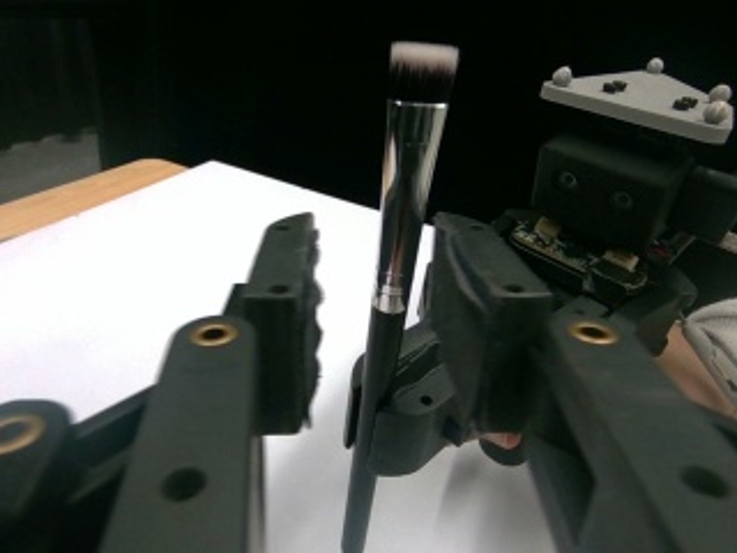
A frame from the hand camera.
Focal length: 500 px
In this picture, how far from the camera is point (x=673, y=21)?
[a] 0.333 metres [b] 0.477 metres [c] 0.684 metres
[c]
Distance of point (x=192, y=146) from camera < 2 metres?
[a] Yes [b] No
[a]
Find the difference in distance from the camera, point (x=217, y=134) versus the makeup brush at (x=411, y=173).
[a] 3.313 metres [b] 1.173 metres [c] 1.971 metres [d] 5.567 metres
[b]
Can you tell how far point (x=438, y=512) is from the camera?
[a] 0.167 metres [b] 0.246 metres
[b]
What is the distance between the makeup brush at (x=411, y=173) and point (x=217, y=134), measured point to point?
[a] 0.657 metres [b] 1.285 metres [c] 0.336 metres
[b]
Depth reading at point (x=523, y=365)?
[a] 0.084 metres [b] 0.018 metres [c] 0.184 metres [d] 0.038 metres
[a]
